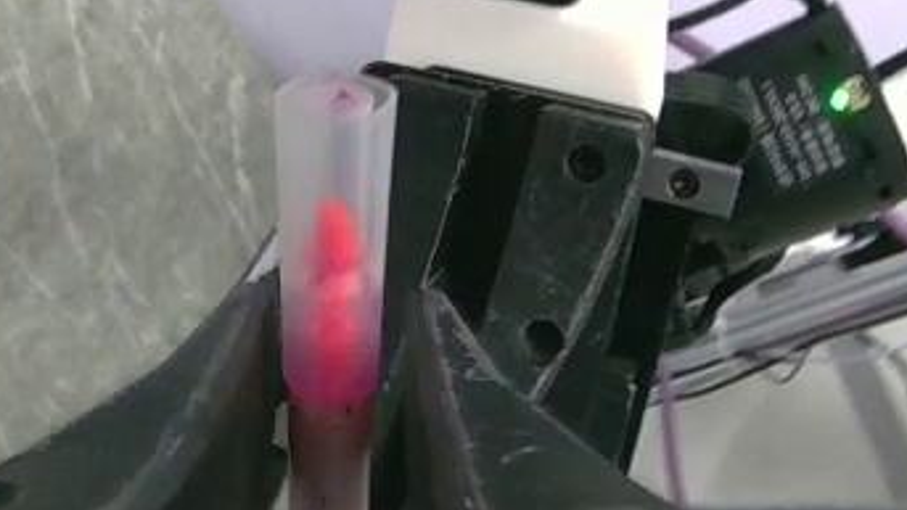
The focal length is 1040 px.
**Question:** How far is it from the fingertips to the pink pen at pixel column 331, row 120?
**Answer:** 4.0 cm

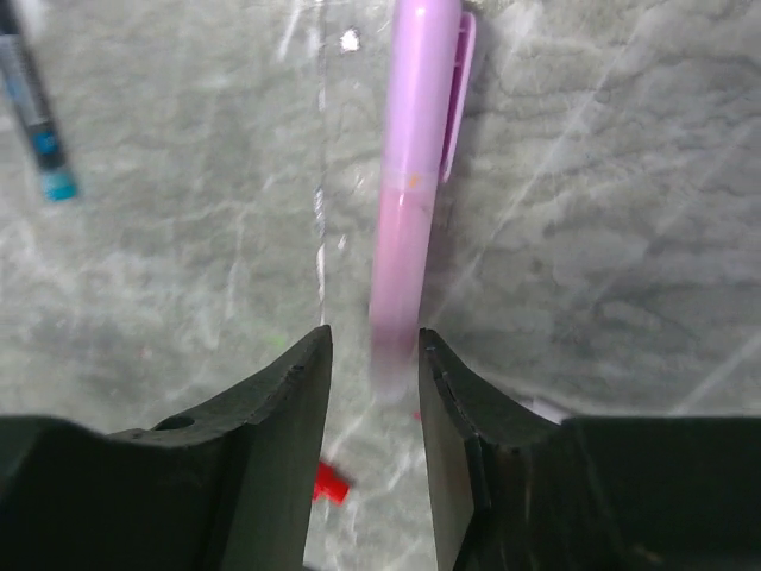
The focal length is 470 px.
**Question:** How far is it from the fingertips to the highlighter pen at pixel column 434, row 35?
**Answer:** 8.8 cm

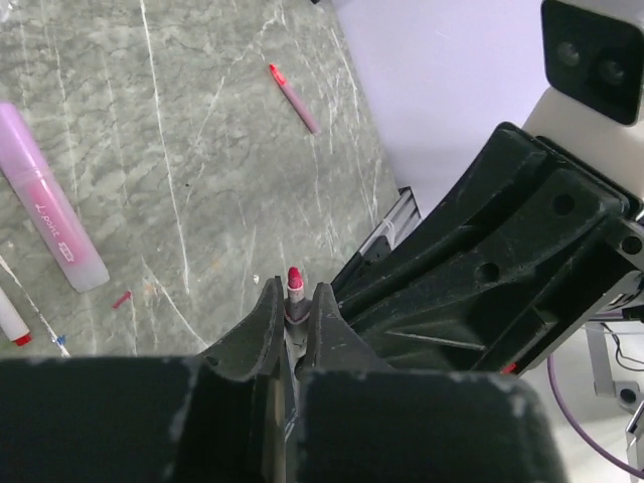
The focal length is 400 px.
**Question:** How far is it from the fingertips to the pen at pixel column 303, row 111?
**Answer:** 40.3 cm

